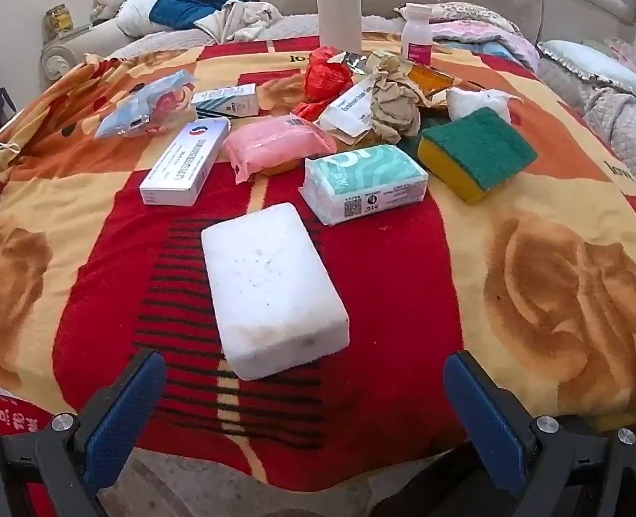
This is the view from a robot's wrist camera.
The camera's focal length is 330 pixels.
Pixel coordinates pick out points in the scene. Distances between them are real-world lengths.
[request] Distance from point <368, 37> to point <281, 10>?
[reply] approximately 46 in
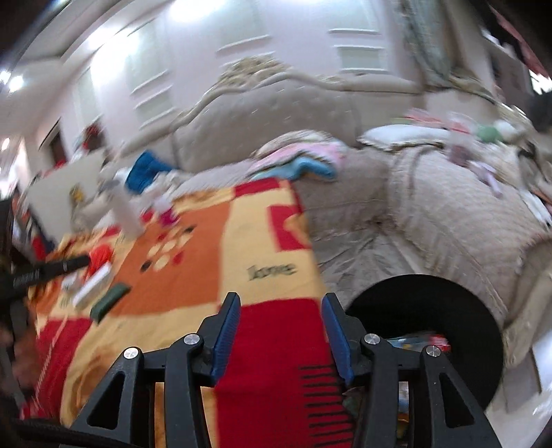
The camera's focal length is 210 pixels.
[request] Distance from point <396, 274> to point <327, 375>?
[reply] approximately 33 in
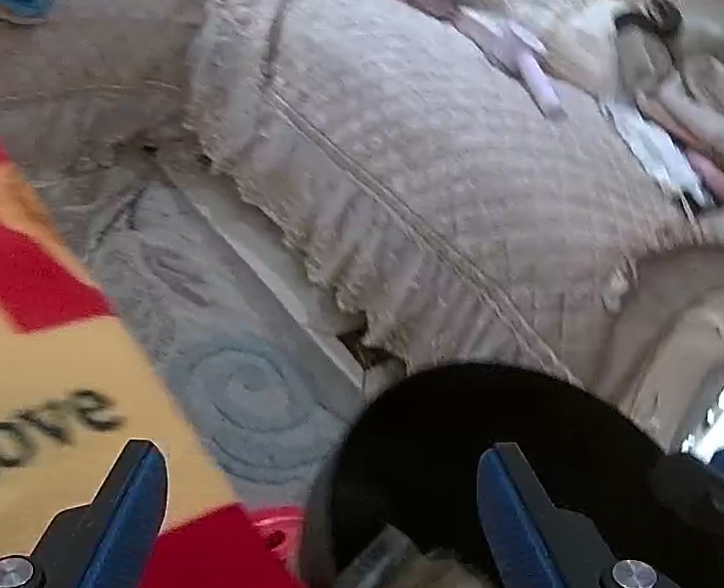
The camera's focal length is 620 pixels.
[request] Distance from point <42, 28> to point <430, 561>?
[reply] approximately 36 in
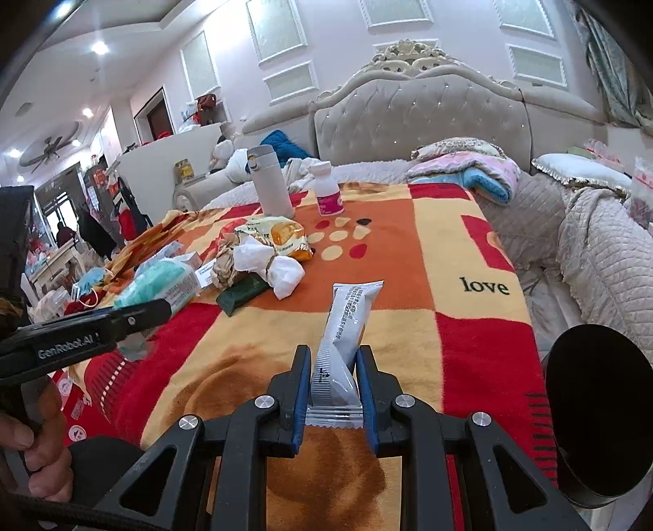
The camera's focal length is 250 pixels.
[request] Distance from point <316, 488> to point <367, 97>?
[reply] approximately 71 in
